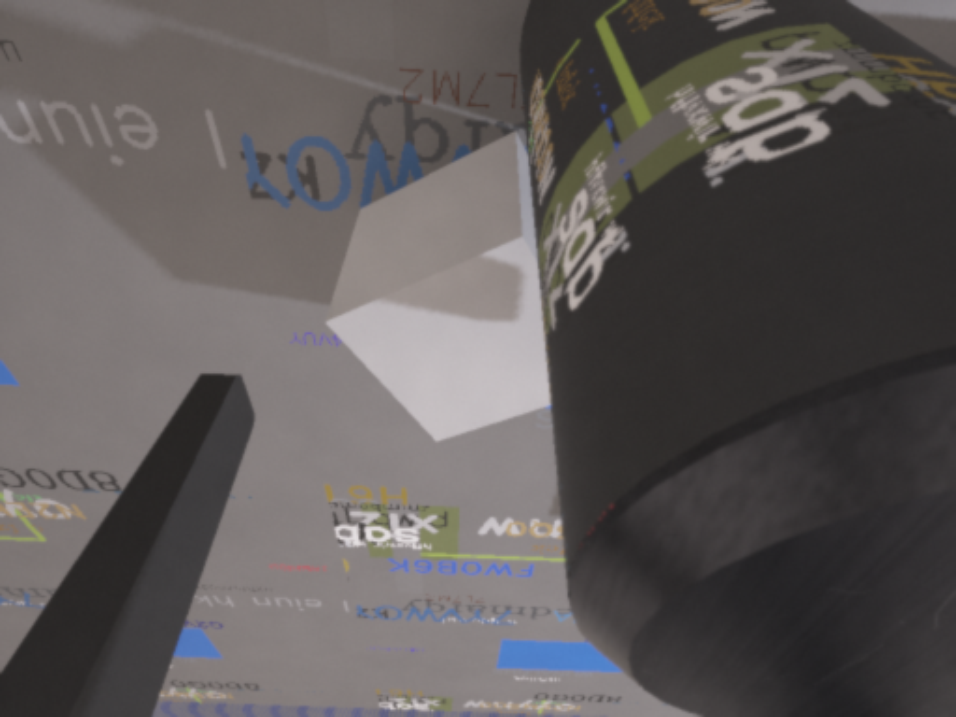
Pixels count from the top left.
Q: how much further does the gripper need to advance to be level with the cube seen at column 450, row 294
[millimeters] Return JSON.
A: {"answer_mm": 23}
Q: How much approach distance remains between the fingertips and point column 331, row 497? [millimeters] Return JSON.
A: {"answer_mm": 75}
Q: how far forward along the gripper's pointing direction is point column 51, row 590 relative to the finger tips
[millimeters] Return JSON.
A: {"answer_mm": 77}
Q: Point column 331, row 497 sits on which side of the fingers, left or right? Return JSON.
A: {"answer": "left"}
Q: Give the horizontal offset in the image from the fingertips to the can seen at column 751, row 348. [millimeters] Return JSON. Positive means right.
A: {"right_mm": 19}
Q: I need the distance from the fingertips to point column 127, row 30. [millimeters] Return JSON.
A: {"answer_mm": 119}
